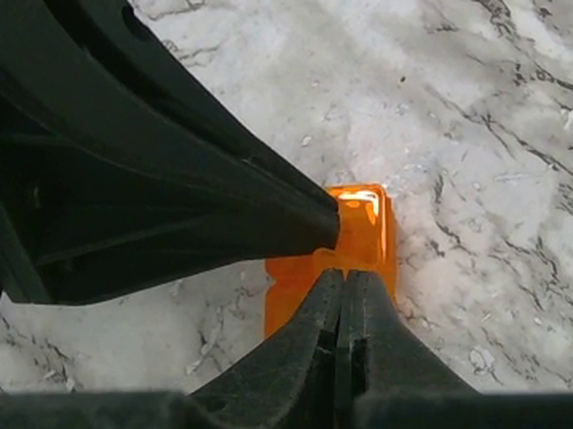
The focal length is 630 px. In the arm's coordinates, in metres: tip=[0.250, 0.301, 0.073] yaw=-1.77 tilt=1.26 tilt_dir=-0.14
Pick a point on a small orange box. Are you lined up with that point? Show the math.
Small orange box: at (364, 247)
Where the gripper would land if lowered straight down: (388, 325)
Gap right in the image ≈ -0.003 m
Gap up in the image ≈ 0.019 m
Image right, in the arm's axes = (cos(yaw), sin(yaw)) = (cos(-1.77), sin(-1.77)) = (-0.198, -0.980)
Image up, in the arm's axes = (-sin(yaw), cos(yaw)) = (0.980, -0.198)
Move = gap right × image right + gap up × image up = -0.003 × (-0.198, -0.980) + 0.019 × (0.980, -0.198) = (0.019, -0.001) m
Target = tip + move = (0.250, 0.301) + (0.019, -0.001) = (0.269, 0.300) m
Length of the move = √(0.019² + (-0.001)²) = 0.019 m
Lined up (within 0.02 m)? 0.019 < 0.02, so yes
